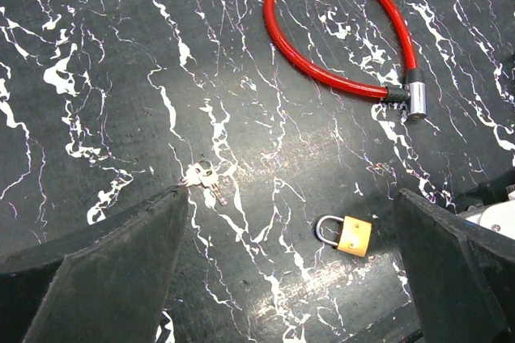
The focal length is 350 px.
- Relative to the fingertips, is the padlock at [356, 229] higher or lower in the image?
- lower
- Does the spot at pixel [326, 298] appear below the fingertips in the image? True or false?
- true
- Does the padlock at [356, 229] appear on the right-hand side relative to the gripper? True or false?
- true
